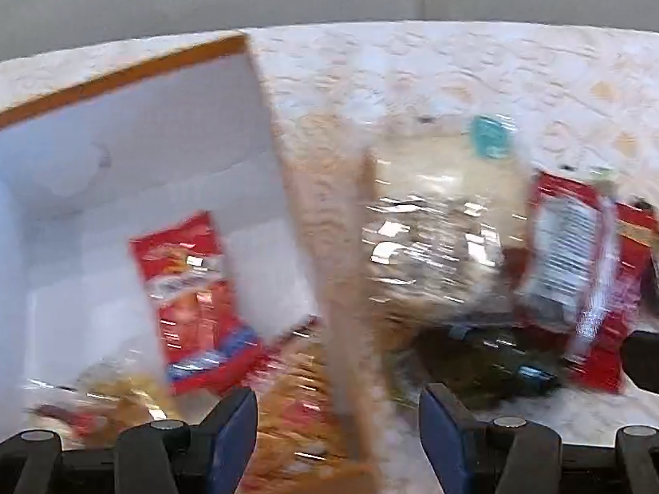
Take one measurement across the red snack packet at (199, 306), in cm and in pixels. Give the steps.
Real size ≈ 5.4 cm
Edges: (157, 323), (235, 292)
Size in pixels = √((235 - 157)² + (323 - 292)²) = 84 px
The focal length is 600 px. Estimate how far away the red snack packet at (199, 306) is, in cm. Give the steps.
Depth = focal length · real size / size in pixels = 600 · 5.4 / 84 = 38.6 cm
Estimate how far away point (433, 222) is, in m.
0.343
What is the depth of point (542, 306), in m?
0.319
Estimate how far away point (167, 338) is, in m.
0.356
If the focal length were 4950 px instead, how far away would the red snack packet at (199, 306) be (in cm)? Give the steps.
Depth = focal length · real size / size in pixels = 4950 · 5.4 / 84 = 318.2 cm
